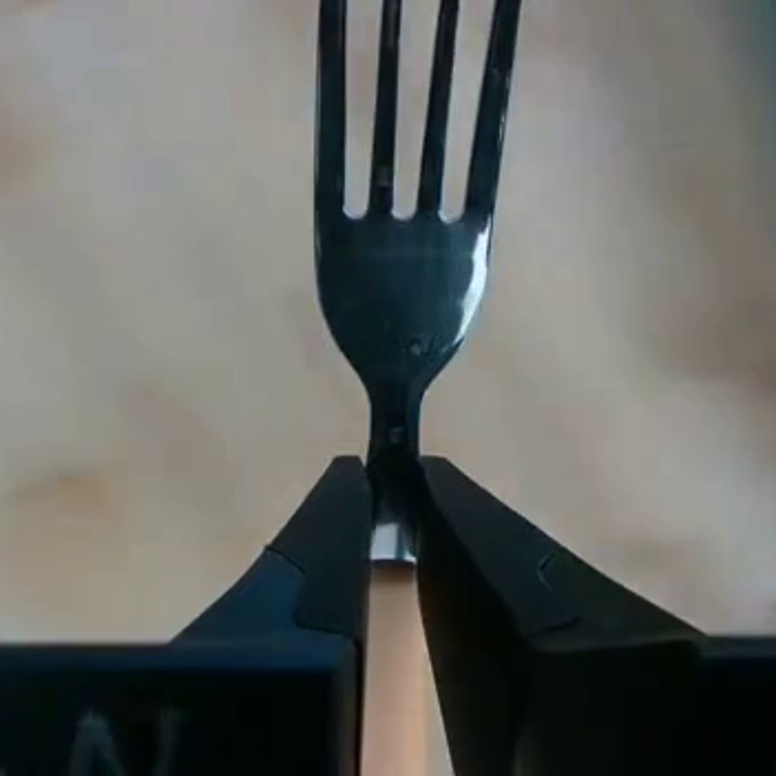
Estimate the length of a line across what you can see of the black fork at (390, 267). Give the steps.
Real size ~ 2.6 cm
Edges: (317, 265), (485, 270)
Size in the image = sqrt((485 - 317)**2 + (270 - 265)**2) = 168 px
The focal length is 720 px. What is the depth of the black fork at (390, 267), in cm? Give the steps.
Distance = focal length * real size / size in the image = 720 * 2.6 / 168 = 11.1 cm
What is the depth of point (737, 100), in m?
0.29
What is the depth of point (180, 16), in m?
0.25
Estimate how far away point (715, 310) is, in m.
0.29
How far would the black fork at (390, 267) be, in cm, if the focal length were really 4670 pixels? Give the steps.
Distance = focal length * real size / size in the image = 4670 * 2.6 / 168 = 72.3 cm
